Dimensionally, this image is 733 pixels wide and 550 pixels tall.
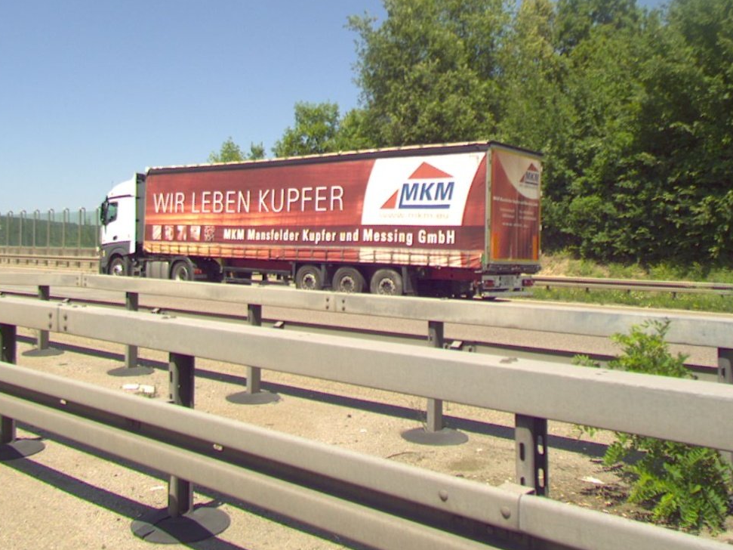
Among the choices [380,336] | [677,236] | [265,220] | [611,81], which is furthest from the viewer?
[611,81]

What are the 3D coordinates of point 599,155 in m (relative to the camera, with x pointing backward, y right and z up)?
(-16.90, 5.21, 2.62)

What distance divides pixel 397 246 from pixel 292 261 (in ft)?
13.7

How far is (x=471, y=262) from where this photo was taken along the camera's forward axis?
17.3 meters

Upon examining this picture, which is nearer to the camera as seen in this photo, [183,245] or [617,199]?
[617,199]

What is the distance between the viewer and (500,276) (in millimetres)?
17305

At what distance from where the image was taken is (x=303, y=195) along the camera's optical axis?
2075 cm

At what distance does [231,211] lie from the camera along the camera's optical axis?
22673 mm

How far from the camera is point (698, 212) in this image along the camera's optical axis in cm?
2520

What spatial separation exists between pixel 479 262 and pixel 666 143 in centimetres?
1268

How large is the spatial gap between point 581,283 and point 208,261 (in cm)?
1374

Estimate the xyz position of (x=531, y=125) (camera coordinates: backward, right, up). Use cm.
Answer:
(-3133, 689, 608)

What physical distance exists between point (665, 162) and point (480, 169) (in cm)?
1142

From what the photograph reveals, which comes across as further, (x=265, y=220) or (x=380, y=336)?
(x=265, y=220)

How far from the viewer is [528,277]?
55.9 ft

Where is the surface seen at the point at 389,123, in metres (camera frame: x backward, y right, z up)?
(-30.10, 0.93, 5.94)

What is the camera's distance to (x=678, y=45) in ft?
78.0

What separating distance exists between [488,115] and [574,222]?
51.0ft

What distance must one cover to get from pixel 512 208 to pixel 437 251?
2.24m

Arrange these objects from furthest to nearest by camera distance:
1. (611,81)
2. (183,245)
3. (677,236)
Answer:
(611,81) → (677,236) → (183,245)

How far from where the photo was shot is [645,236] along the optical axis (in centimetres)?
2679

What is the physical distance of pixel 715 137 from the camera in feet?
81.9
